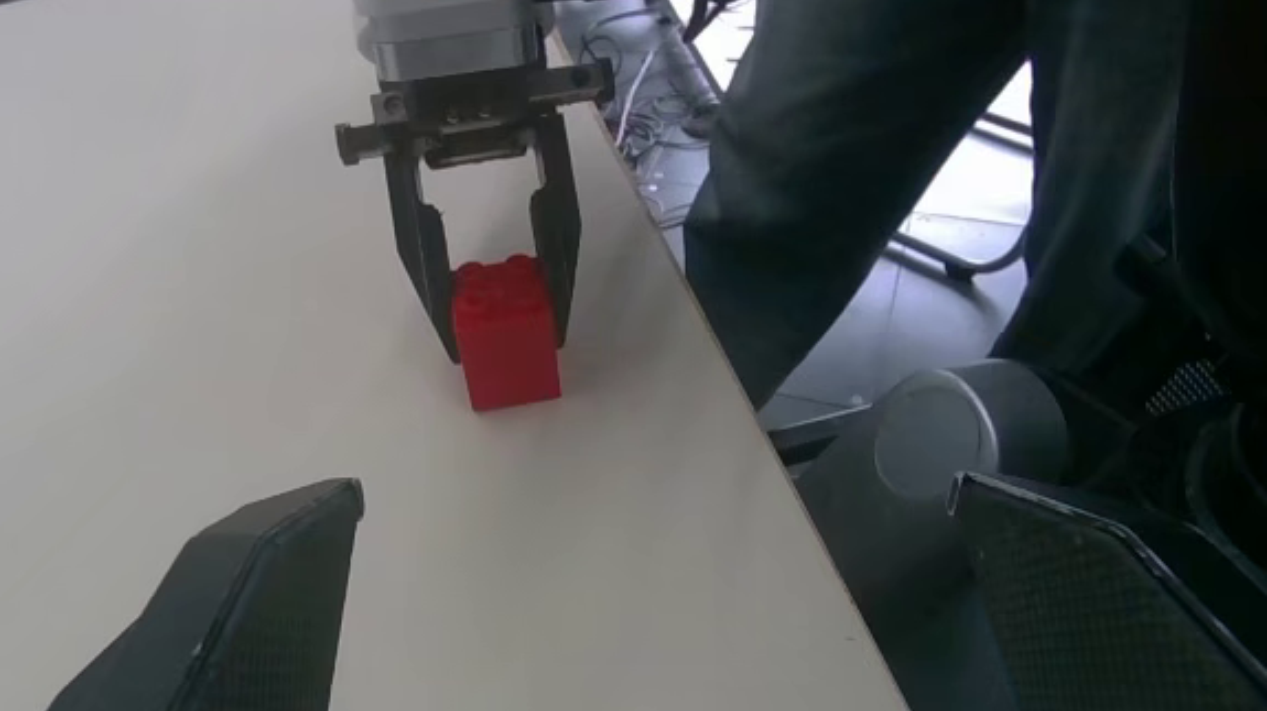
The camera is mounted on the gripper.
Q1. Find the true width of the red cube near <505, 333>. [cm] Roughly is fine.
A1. ~3 cm.

